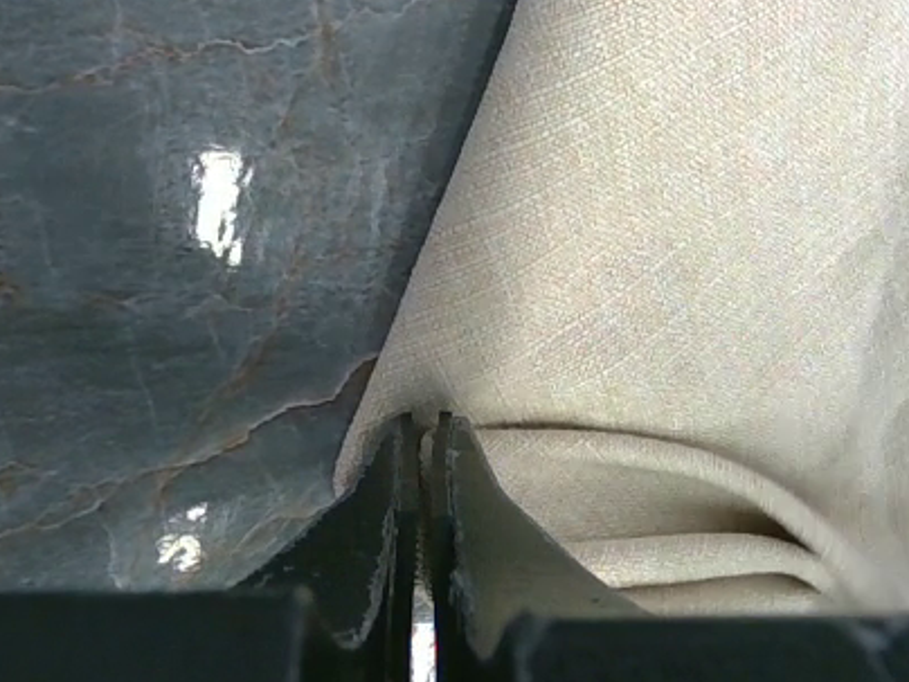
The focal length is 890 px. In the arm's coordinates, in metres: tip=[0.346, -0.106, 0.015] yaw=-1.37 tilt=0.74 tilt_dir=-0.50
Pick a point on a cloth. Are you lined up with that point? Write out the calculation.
Cloth: pixel (777, 282)
Going straight down, the gripper lands at: (416, 430)
Gap right in the image ≈ 0.085 m
Gap up in the image ≈ 0.014 m
Image right, in the arm's axes = (cos(yaw), sin(yaw)) = (cos(-1.37), sin(-1.37)) = (0.199, -0.980)
Image up, in the arm's axes = (-sin(yaw), cos(yaw)) = (0.980, 0.199)
Move = gap right × image right + gap up × image up = 0.085 × (0.199, -0.980) + 0.014 × (0.980, 0.199) = (0.031, -0.081) m
Target = tip + move = (0.346, -0.106) + (0.031, -0.081) = (0.377, -0.187) m
Distance to move = √(0.031² + (-0.081)²) = 0.087 m
Lined up (within 0.02 m)? 0.087 ≥ 0.02, so no
